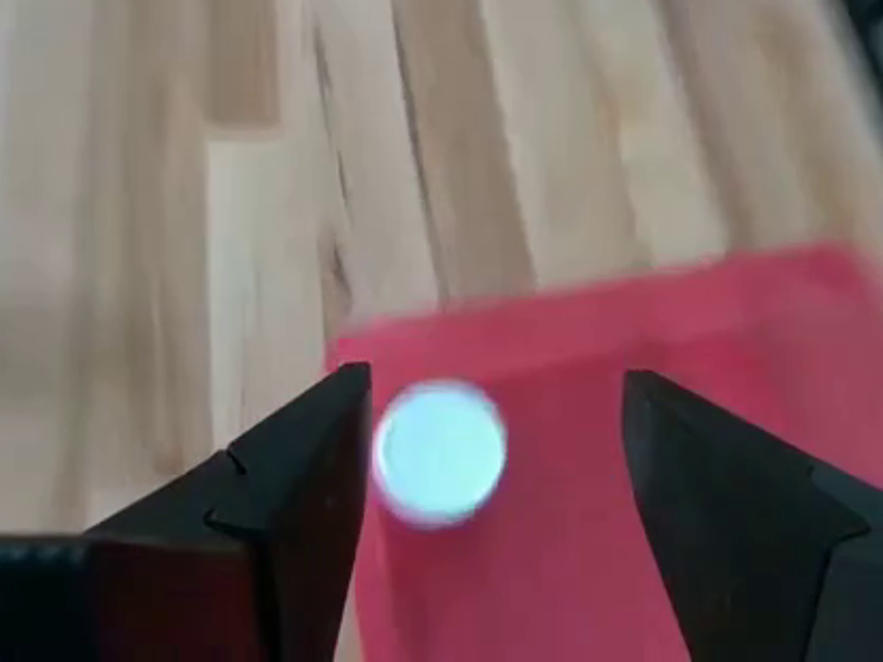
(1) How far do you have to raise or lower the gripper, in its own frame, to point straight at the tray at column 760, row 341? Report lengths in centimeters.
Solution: For the arm to point straight at the tray at column 760, row 341, its up/down shift in the gripper frame is 6.4 centimeters down.
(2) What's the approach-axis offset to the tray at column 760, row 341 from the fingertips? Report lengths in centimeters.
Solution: The tray at column 760, row 341: 16.5 centimeters.
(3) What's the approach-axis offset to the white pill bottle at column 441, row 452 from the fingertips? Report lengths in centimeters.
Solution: The white pill bottle at column 441, row 452: 6.8 centimeters.
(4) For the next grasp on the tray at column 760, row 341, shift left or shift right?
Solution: Pretty sure it's right.
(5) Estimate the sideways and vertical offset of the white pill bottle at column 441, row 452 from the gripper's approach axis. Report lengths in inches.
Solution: The gripper should go 0.4 inches left and 2.1 inches down.
